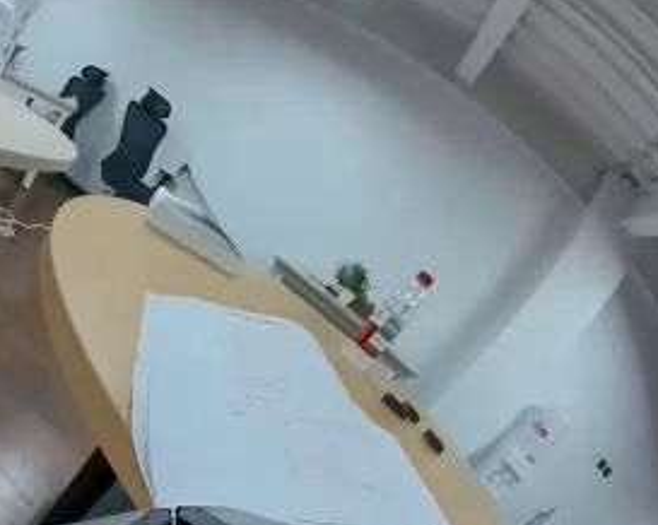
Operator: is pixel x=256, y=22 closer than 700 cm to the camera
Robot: yes
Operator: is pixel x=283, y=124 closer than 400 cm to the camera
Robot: yes
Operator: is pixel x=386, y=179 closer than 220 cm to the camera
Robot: no
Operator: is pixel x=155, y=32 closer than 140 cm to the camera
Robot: no
